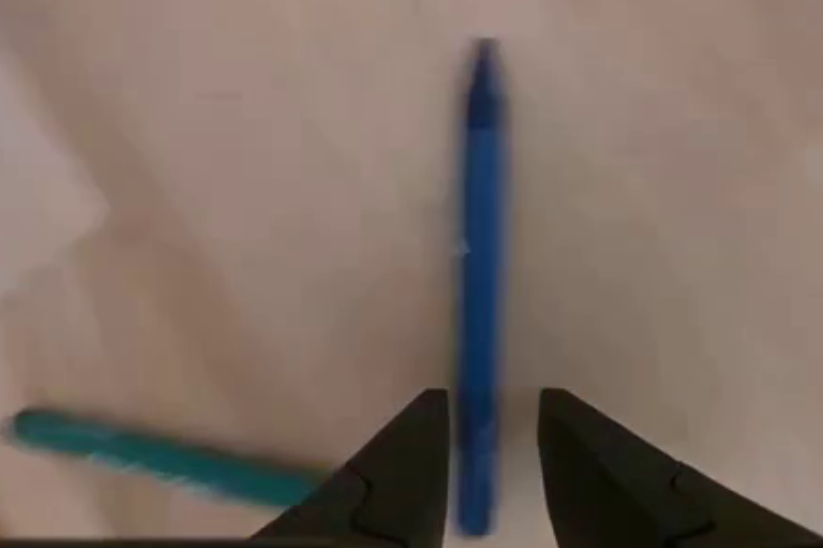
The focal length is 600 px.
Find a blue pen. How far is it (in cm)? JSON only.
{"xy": [483, 173], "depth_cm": 10.2}
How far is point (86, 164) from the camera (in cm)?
12.3
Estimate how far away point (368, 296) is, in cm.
11.5
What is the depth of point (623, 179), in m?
0.10
